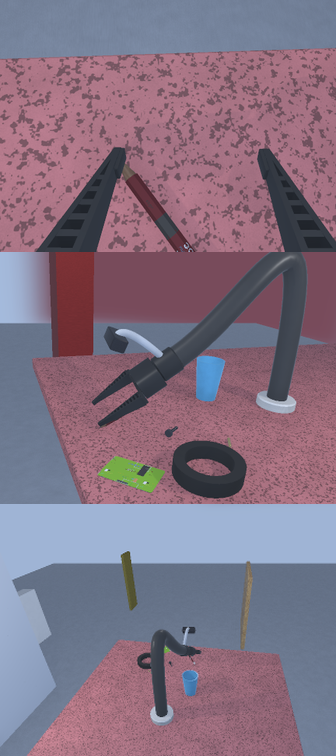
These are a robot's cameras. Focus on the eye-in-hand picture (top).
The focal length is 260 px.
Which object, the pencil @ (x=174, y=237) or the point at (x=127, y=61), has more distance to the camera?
the point at (x=127, y=61)

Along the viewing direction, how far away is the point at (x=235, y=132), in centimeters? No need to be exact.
~15 centimeters

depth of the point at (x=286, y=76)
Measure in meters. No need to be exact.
~0.17 meters

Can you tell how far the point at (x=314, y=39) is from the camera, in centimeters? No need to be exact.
~97 centimeters

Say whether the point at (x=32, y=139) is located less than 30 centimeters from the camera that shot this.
yes

